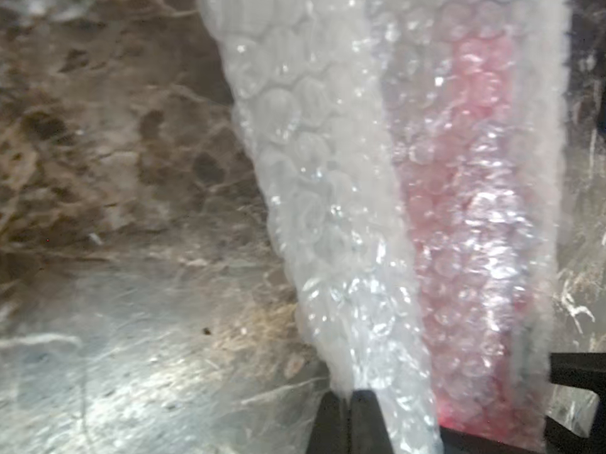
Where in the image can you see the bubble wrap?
(369, 60)

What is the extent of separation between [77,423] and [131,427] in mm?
15

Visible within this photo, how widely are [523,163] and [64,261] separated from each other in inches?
5.38

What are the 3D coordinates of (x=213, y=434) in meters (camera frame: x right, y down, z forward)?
(-0.028, 0.063, 0.152)

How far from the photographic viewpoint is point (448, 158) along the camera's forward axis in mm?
135

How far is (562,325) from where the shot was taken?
0.32 meters

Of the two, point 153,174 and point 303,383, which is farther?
point 303,383

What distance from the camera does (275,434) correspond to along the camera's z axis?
0.17m

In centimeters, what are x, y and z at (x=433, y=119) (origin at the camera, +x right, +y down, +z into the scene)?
(4.3, -3.3, 13.1)

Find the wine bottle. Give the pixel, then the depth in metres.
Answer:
[466, 190], 0.138 metres

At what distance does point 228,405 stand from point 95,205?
0.254 ft

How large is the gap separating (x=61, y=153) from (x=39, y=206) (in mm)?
13

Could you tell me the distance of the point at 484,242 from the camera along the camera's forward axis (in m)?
0.14

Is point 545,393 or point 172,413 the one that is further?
point 545,393

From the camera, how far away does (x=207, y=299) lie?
13.9 cm

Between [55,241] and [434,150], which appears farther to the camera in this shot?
[434,150]

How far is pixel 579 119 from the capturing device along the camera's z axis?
10.63 inches

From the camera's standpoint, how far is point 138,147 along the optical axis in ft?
0.38

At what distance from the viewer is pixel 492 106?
4.99 inches
